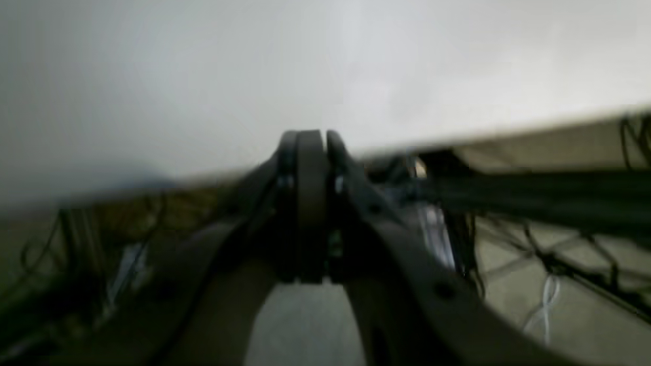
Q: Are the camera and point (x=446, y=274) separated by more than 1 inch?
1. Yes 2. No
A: 1
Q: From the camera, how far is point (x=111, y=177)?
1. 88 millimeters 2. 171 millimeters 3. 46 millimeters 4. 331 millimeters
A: 2
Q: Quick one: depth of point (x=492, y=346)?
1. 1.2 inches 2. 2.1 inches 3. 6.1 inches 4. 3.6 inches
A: 2
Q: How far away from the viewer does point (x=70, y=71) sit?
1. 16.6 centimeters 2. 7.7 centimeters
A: 1
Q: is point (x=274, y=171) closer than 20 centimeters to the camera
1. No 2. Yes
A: 2
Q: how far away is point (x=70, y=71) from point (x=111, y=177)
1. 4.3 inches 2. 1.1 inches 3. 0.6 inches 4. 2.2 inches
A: 4
